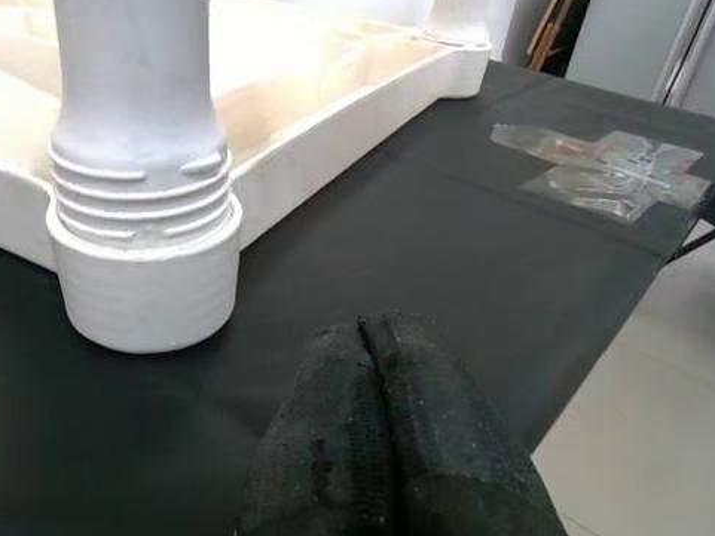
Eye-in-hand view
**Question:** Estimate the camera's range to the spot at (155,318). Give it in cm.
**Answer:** 20.1cm

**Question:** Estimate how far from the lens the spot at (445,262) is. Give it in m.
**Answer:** 0.298m

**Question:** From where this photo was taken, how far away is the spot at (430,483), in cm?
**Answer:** 6.0cm

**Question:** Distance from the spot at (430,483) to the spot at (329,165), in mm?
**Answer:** 283mm

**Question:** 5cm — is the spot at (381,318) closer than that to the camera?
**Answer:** nope

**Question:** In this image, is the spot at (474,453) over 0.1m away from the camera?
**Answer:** nope

